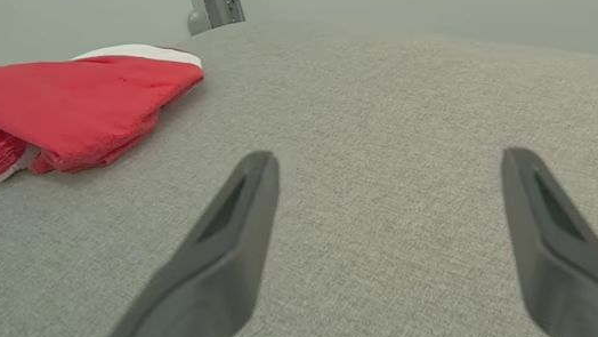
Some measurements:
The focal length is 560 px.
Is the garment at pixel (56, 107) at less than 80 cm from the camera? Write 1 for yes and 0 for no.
1
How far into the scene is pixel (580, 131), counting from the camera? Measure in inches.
13.0 in.
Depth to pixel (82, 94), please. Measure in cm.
44.6 cm or so.
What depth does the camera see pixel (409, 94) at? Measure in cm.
Roughly 41.5 cm from the viewpoint.
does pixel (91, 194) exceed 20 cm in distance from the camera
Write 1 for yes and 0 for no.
1
